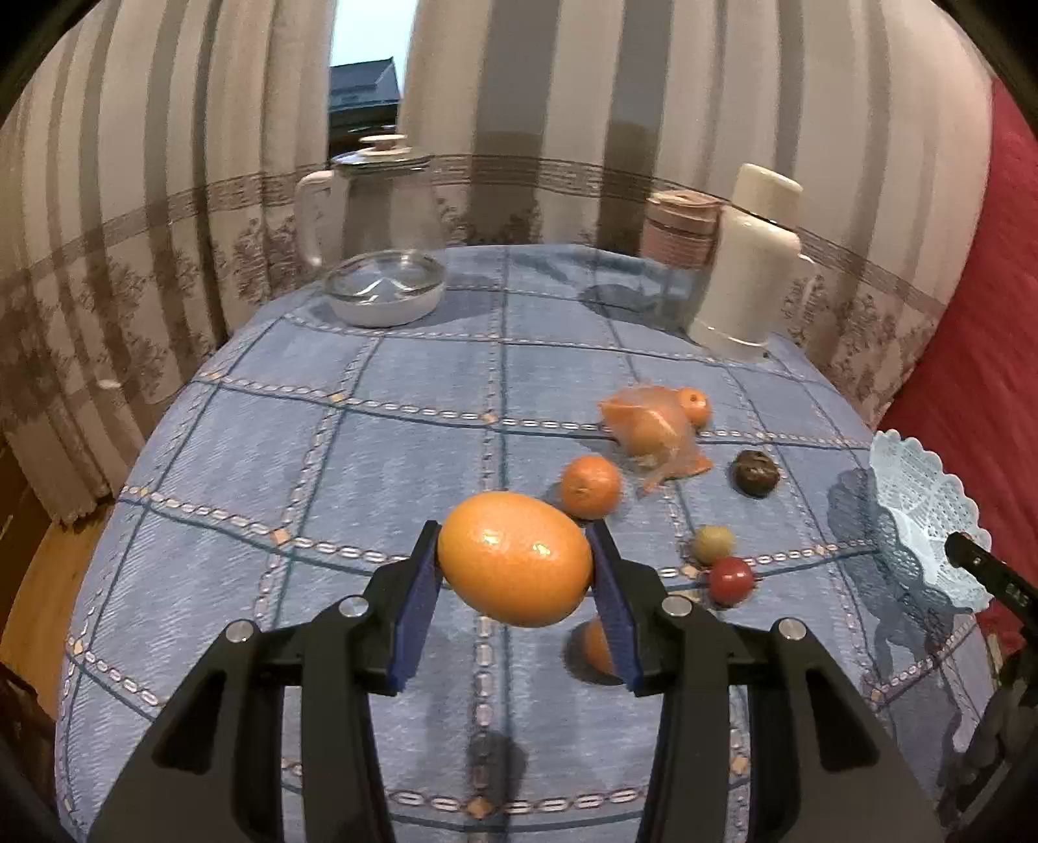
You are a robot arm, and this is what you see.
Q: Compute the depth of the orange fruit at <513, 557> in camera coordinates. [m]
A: 0.096 meters
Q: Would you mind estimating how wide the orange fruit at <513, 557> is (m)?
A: 0.043 meters
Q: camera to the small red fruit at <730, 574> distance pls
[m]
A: 0.198 meters
